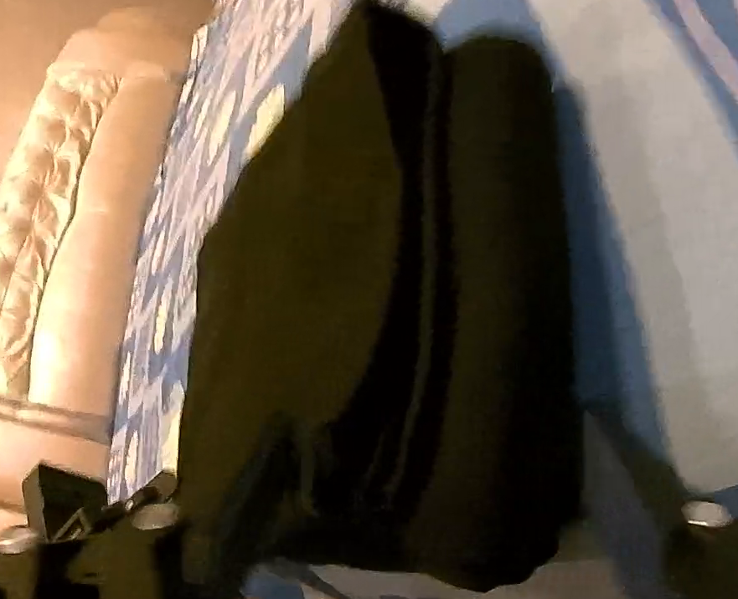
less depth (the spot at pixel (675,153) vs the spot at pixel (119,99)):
The spot at pixel (675,153).
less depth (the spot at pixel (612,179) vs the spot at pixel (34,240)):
The spot at pixel (612,179).
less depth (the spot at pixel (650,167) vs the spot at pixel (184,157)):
The spot at pixel (650,167).
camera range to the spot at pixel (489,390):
11.8 cm.
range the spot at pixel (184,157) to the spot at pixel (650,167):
118.1 cm.
